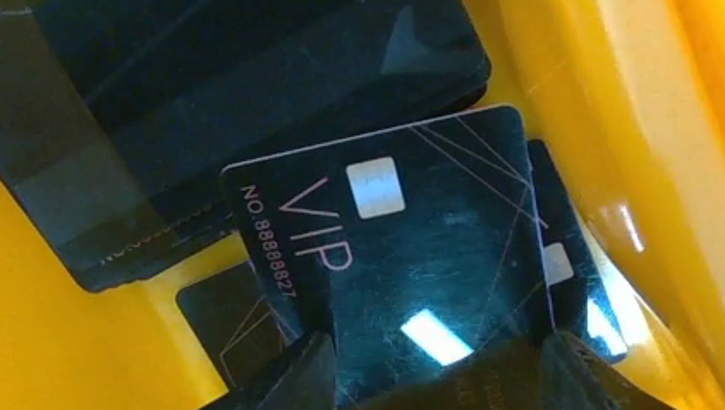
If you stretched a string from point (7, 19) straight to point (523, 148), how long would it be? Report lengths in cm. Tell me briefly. Best guess: 9.4 cm.
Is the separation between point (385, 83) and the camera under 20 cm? Yep.
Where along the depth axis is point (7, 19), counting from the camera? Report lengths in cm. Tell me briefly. 14.0 cm from the camera.
